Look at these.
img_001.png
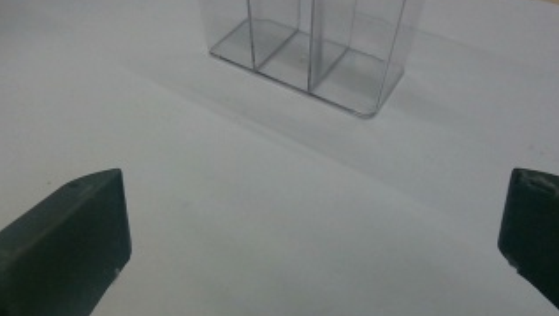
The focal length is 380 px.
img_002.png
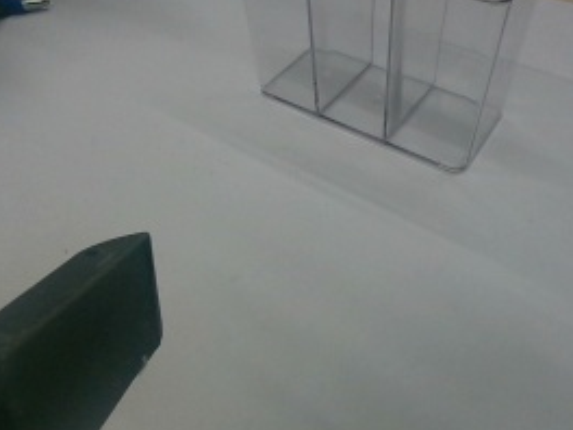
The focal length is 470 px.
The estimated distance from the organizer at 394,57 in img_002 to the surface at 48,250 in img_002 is 6.7 inches.
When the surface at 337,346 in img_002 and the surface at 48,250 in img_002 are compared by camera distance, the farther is the surface at 48,250 in img_002.
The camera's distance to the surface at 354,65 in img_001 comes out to 8.2 inches.
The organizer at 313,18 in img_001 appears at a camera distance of 7.7 inches.
